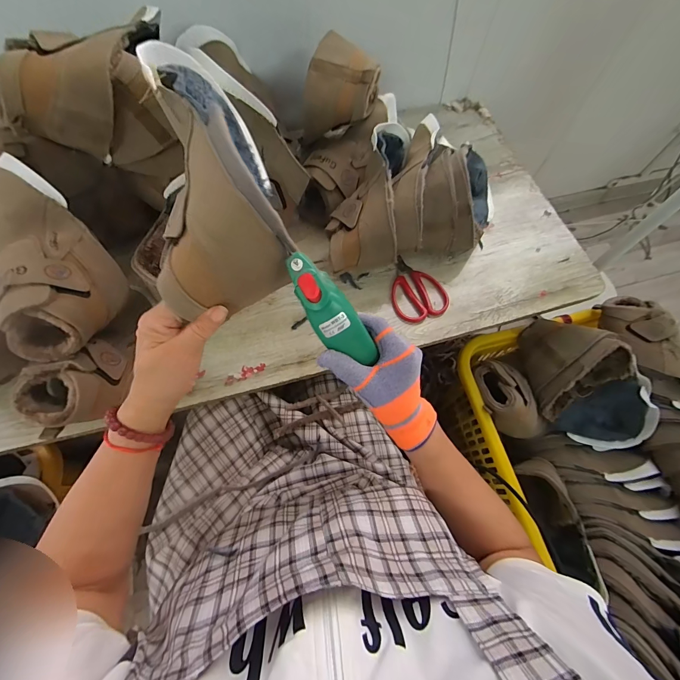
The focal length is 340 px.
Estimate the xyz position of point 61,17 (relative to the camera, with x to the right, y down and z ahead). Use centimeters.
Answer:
(-44.2, -51.3, 53.8)

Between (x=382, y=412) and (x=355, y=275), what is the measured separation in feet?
1.153

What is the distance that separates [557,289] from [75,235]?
80.1cm

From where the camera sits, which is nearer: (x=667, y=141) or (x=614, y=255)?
(x=614, y=255)

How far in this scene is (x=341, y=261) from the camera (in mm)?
557

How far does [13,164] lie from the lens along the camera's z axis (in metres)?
0.432

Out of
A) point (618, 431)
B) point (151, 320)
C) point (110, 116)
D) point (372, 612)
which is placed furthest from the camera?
point (618, 431)

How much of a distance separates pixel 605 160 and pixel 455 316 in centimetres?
135.9

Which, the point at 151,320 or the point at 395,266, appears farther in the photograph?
the point at 395,266

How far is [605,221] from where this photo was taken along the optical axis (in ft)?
4.748

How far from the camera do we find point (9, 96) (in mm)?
385

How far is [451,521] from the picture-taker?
0.354 metres

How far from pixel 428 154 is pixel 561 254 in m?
0.357

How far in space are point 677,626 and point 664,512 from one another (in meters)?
0.206

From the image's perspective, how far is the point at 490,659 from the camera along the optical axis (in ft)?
0.645

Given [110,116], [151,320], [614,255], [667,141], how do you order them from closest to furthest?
[151,320] → [110,116] → [614,255] → [667,141]

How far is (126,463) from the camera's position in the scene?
311mm

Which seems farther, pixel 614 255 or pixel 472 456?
pixel 614 255

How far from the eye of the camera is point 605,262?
42.14 inches

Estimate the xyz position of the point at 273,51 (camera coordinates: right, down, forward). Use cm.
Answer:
(-13.1, -57.4, 66.6)

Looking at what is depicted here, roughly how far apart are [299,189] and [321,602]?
0.575 m

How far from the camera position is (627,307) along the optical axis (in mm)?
720

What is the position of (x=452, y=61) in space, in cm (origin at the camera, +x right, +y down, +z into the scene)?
(26.5, -65.9, 78.4)
